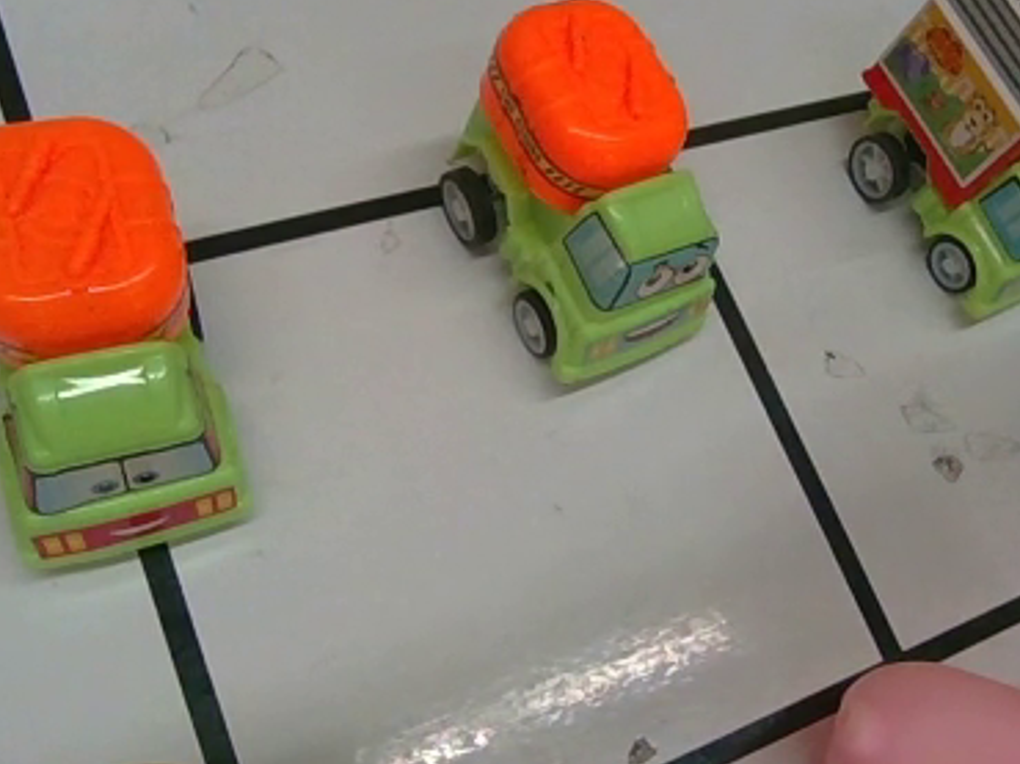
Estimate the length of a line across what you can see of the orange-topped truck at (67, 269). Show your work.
Physical size ≈ 5.5 cm
Opposite edges: (28, 121), (141, 545)
Size in pixels = √((141 − 28)² + (545 − 121)²) = 439 px
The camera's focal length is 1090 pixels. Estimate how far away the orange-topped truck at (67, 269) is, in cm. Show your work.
Distance from the camera = focal length × physical size / size in pixels = 1090 × 5.5 / 439 = 13.7 cm
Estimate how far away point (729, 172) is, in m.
0.201
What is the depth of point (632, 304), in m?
0.164
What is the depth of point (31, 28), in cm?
17.3
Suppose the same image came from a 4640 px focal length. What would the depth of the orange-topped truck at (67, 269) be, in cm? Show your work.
Distance from the camera = focal length × physical size / size in pixels = 4640 × 5.5 / 439 = 58.1 cm
